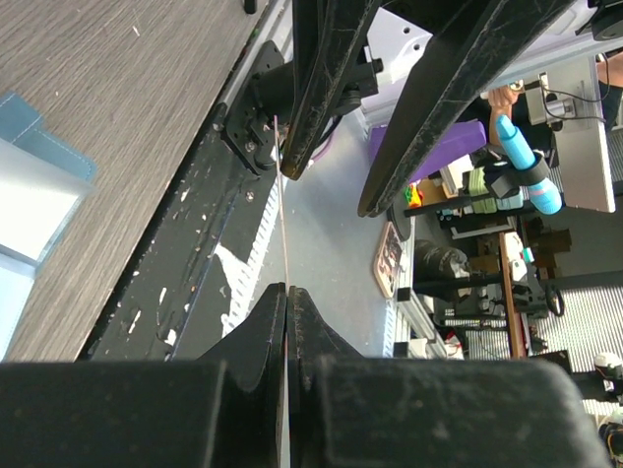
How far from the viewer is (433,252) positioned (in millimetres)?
3497

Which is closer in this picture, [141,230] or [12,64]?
[12,64]

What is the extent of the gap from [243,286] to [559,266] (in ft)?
14.487

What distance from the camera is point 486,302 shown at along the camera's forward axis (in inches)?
126.23

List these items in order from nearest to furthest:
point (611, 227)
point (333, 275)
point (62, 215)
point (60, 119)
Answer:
point (62, 215) → point (60, 119) → point (333, 275) → point (611, 227)

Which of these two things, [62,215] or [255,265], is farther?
[255,265]

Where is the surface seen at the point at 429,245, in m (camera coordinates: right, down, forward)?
(0.981, 0.100, 3.606)

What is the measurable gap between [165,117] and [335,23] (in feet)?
0.985

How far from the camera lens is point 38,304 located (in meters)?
0.247

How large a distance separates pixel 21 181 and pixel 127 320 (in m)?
0.122

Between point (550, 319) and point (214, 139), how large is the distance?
3688mm

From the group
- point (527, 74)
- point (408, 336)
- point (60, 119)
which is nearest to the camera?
point (60, 119)

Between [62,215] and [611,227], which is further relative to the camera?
[611,227]

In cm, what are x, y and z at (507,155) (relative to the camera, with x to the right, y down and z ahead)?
(33.4, -13.5, 74.1)

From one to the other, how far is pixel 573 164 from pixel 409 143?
102.4 centimetres

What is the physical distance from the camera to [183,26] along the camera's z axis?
0.416 meters

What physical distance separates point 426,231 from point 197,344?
421.8cm

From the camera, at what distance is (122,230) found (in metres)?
0.310

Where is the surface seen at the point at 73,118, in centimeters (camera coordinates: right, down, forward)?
(-16.9, -8.1, 29.1)

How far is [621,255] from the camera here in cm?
392.1

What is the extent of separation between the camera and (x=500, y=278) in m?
3.087

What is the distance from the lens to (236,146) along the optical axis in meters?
0.443

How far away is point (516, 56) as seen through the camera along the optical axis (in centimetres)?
11.2
